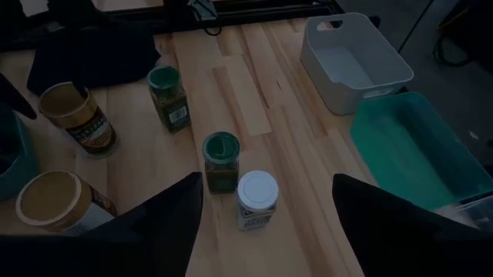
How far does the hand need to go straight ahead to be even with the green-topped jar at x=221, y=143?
7.2 inches

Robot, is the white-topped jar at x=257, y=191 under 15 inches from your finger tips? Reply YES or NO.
YES

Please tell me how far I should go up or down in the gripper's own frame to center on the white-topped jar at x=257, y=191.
3.7 inches down

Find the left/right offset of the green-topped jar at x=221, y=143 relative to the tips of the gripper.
1.7 inches left

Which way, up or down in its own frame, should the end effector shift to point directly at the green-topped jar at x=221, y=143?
down

